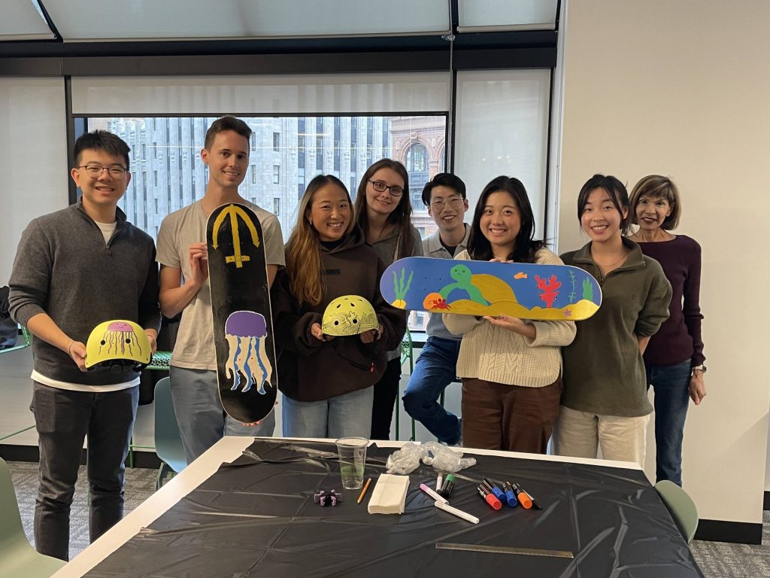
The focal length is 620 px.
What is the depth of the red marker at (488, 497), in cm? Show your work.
Edge pixels: (478, 485), (500, 509)
Actual size across the view ≈ 7.6 cm
Size in the image = √((500 - 478)² + (509 - 485)²) = 33 px
Distance = focal length · actual size / size in the image = 620 · 7.6 / 33 = 142.8 cm
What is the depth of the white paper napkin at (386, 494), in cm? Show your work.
Edge pixels: (368, 512), (408, 476)
Actual size across the view ≈ 12.4 cm
Size in the image = √((408 - 368)² + (512 - 476)²) = 54 px
Distance = focal length · actual size / size in the image = 620 · 12.4 / 54 = 142.4 cm
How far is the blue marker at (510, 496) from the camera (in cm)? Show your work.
Edge pixels: (507, 481), (513, 507)
Actual size across the view ≈ 6.1 cm
Size in the image = √((513 - 507)² + (507 - 481)²) = 27 px
Distance = focal length · actual size / size in the image = 620 · 6.1 / 27 = 140.1 cm
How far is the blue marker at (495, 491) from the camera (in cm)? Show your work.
Edge pixels: (482, 479), (506, 501)
Actual size across the view ≈ 7.7 cm
Size in the image = √((506 - 482)² + (501 - 479)²) = 33 px
Distance = focal length · actual size / size in the image = 620 · 7.7 / 33 = 144.7 cm
